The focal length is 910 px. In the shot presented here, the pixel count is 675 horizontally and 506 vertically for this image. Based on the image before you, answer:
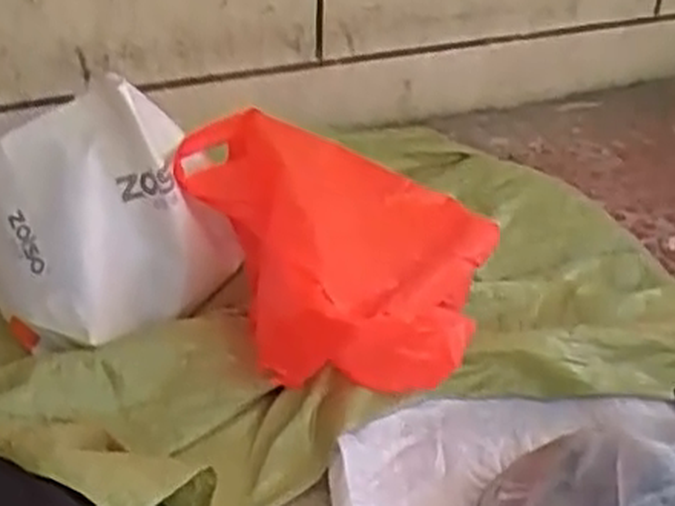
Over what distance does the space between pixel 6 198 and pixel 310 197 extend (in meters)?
0.30

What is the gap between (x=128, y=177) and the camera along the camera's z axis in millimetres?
923

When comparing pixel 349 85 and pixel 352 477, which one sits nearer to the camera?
pixel 352 477

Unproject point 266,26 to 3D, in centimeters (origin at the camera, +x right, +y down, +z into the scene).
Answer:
(-8.8, -27.8, 112.7)

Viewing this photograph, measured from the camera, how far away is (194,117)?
1.11 metres

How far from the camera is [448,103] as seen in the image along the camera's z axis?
1230 mm

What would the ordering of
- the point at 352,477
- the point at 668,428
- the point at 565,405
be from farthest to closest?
the point at 565,405, the point at 352,477, the point at 668,428

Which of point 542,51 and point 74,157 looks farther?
point 542,51

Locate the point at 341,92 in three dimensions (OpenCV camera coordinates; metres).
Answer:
(0.005, -0.201, 1.144)

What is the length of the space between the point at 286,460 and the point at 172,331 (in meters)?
0.18

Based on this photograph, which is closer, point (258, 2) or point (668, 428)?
point (668, 428)

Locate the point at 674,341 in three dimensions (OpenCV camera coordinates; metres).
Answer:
(0.364, 0.095, 0.981)

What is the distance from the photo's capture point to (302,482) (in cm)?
85.1

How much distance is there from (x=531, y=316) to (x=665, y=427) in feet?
0.88

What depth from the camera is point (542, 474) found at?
763 millimetres

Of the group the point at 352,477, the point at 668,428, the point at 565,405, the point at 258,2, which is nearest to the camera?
the point at 668,428

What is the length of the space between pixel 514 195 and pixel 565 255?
0.314ft

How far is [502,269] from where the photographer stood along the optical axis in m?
1.12

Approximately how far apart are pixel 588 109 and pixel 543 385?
0.45 m

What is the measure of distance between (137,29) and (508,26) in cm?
46.3

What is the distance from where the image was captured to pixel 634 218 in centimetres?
115.8

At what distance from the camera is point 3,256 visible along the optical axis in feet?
3.03

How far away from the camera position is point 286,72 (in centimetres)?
112.0
